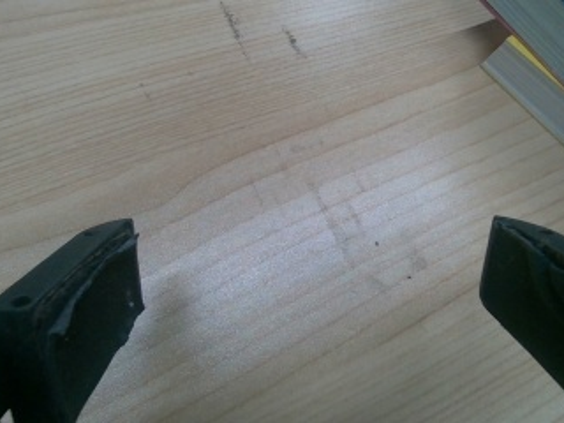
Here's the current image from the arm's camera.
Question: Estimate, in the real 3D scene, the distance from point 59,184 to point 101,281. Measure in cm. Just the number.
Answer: 7.0

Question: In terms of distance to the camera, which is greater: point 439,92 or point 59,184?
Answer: point 439,92

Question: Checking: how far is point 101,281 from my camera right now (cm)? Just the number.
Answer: 7.4

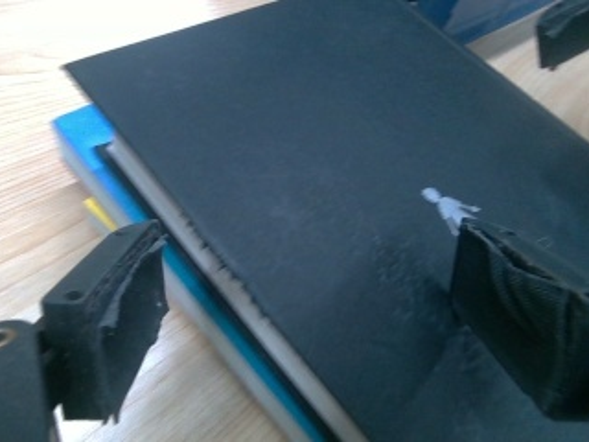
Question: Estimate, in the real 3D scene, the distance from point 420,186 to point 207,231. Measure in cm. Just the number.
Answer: 5.8

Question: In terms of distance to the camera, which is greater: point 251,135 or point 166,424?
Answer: point 166,424

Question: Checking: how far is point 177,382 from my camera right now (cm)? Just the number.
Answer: 14.3

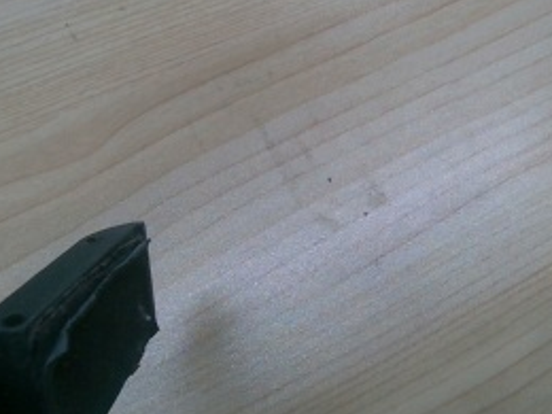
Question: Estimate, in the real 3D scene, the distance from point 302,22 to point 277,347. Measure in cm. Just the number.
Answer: 10.6

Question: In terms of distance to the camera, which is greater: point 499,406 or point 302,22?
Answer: point 302,22

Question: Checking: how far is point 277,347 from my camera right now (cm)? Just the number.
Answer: 12.0

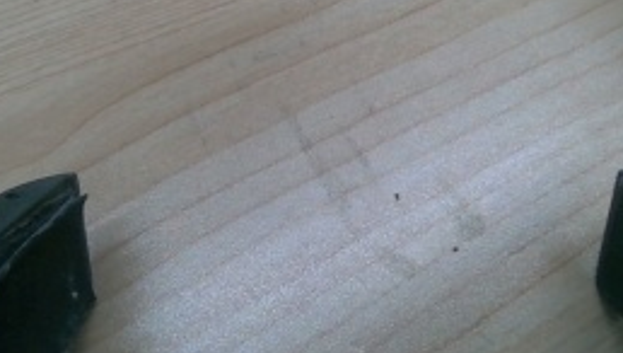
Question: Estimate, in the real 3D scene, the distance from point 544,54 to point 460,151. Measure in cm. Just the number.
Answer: 3.4

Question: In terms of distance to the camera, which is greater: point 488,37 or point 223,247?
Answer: point 488,37

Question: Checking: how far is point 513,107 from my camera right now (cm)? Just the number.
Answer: 11.5

